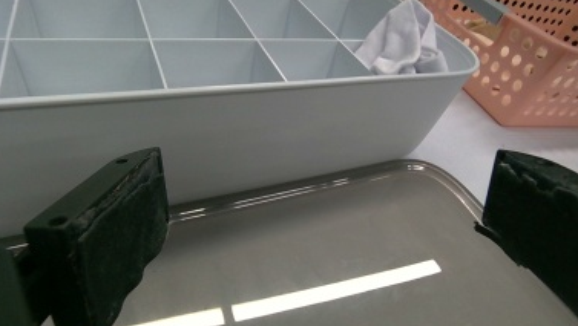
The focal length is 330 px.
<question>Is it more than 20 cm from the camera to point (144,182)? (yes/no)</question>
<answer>no</answer>
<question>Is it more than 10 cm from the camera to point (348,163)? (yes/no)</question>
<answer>yes</answer>
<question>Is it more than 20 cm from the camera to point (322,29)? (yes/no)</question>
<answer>yes</answer>
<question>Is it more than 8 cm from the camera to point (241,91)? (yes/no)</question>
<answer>yes</answer>
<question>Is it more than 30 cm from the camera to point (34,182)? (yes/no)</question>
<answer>no</answer>
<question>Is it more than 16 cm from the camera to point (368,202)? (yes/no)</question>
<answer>yes</answer>
